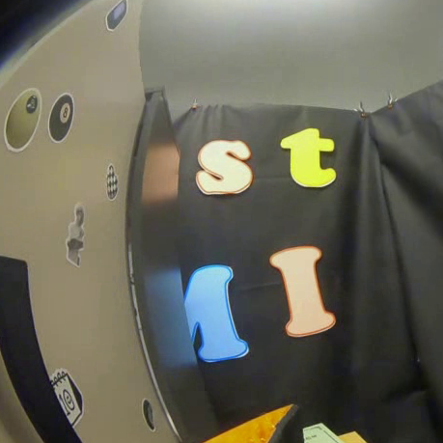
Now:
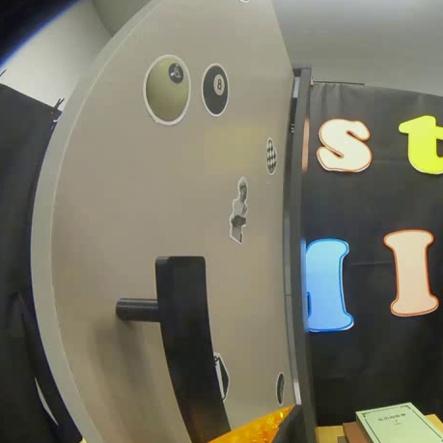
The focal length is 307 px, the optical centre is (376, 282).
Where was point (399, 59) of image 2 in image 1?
[285, 75]
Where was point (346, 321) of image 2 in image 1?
[240, 348]
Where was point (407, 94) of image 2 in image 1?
[291, 108]
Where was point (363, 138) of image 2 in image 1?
[243, 158]
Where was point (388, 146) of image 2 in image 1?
[270, 163]
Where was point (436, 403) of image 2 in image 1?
[355, 421]
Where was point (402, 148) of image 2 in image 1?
[284, 164]
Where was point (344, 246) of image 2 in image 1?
[227, 271]
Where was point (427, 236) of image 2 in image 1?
[314, 252]
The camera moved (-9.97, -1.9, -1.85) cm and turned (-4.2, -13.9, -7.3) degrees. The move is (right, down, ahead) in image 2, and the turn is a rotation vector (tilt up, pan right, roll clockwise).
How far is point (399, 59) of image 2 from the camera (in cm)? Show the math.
Same point in image 1: (285, 75)
Lens distortion: too large to triangulate
Depth ≈ 87.0 cm
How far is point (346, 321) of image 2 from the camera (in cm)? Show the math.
Same point in image 1: (240, 348)
Lens distortion: too large to triangulate
Depth ≈ 81.7 cm
